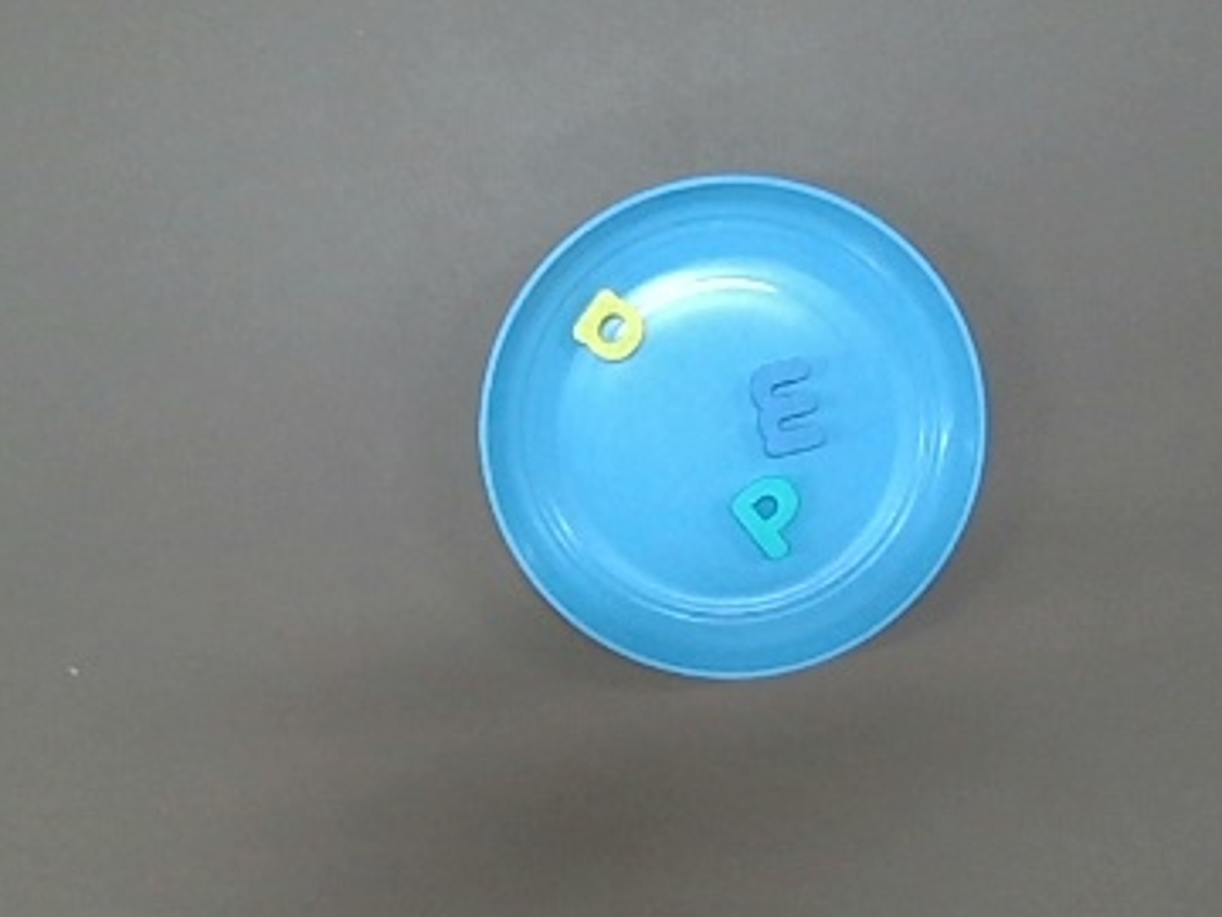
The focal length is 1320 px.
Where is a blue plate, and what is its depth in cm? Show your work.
Position in the image: (734, 402)
Opposite edges: (483, 427), (982, 427)
Span in the image = 982 - 483 = 499 px
True span ≈ 19.6 cm
Distance from the camera = focal length × true span / span in the image = 1320 × 19.6 / 499 = 51.8 cm
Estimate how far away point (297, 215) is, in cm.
53.3
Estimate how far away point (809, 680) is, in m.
0.550
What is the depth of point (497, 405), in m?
0.520
